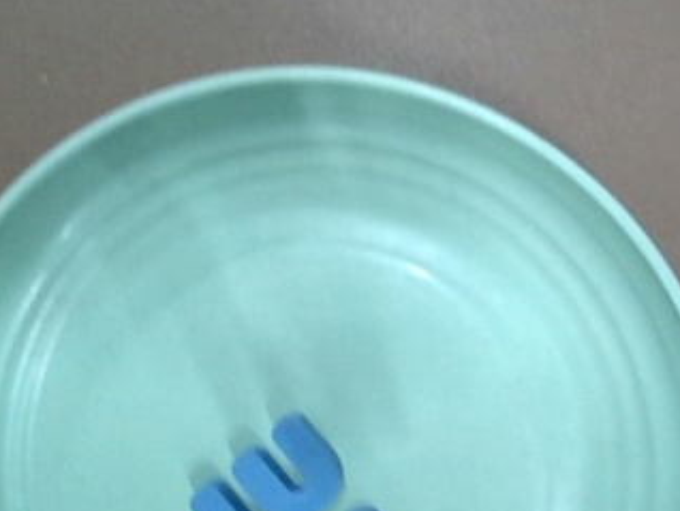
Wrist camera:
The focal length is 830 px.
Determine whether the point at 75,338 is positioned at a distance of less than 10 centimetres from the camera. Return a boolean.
False
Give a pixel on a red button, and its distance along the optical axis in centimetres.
I can't tell, because I don't see any red button.
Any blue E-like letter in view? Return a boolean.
True
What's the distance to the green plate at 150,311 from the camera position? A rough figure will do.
The depth of the green plate at 150,311 is 22 centimetres.
